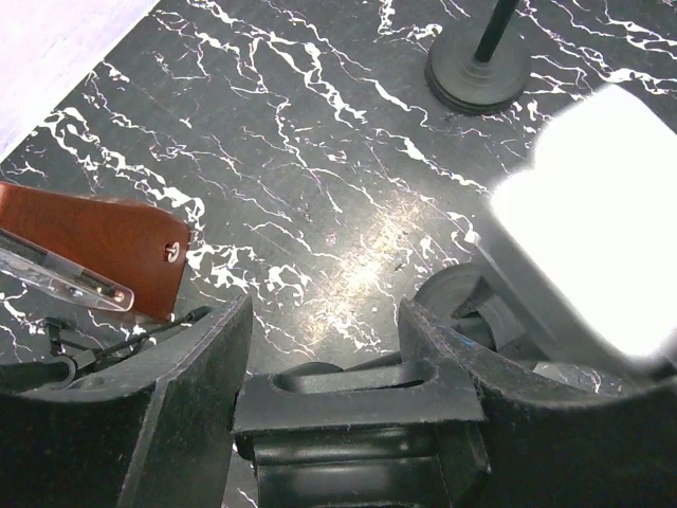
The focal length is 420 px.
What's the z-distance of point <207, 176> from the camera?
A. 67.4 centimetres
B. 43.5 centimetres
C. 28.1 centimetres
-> B. 43.5 centimetres
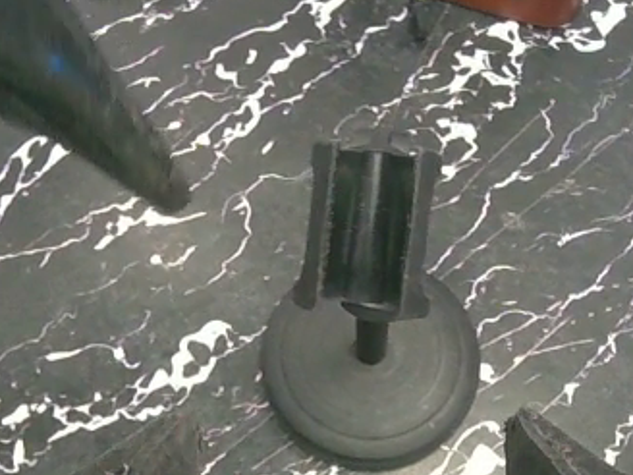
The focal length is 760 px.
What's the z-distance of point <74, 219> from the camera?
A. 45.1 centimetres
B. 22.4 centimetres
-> A. 45.1 centimetres
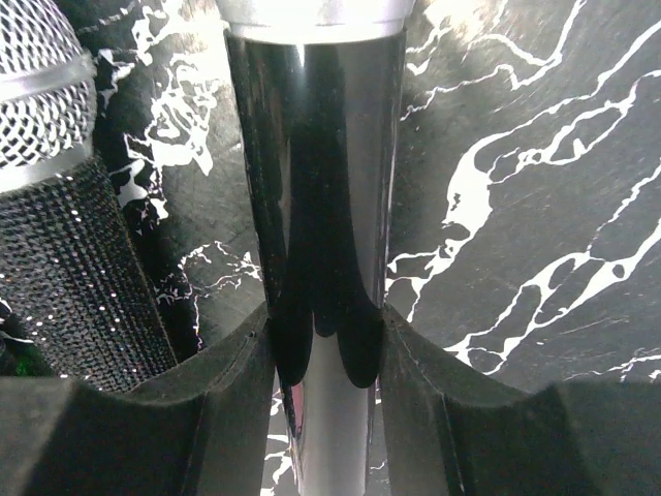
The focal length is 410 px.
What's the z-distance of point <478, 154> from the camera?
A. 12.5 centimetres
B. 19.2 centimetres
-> A. 12.5 centimetres
